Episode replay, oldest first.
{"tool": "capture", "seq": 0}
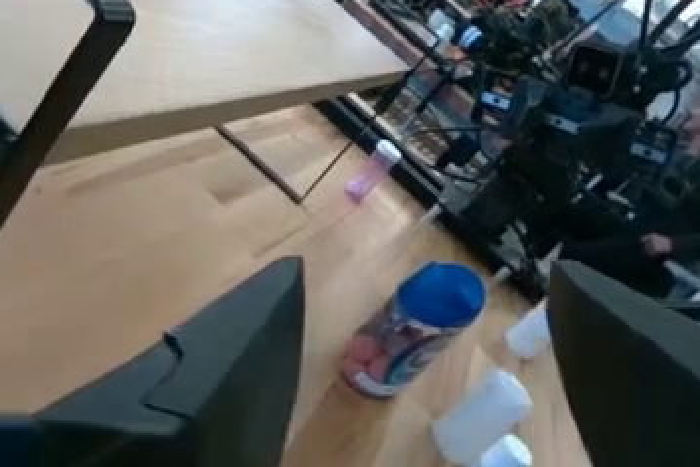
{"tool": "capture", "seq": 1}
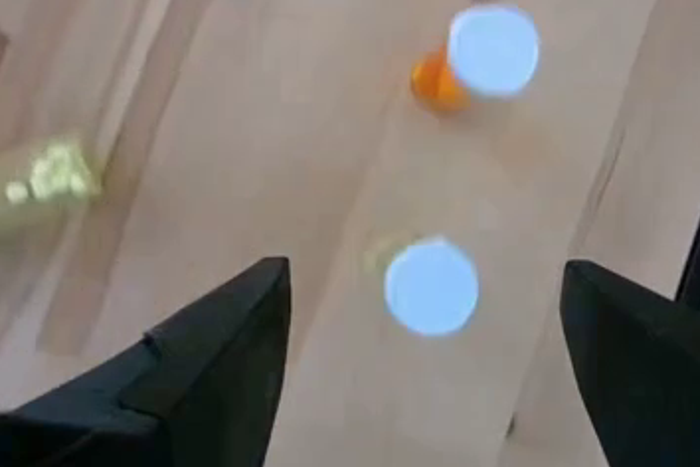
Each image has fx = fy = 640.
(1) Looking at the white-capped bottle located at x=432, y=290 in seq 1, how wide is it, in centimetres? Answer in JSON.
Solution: {"value_cm": 2.8}
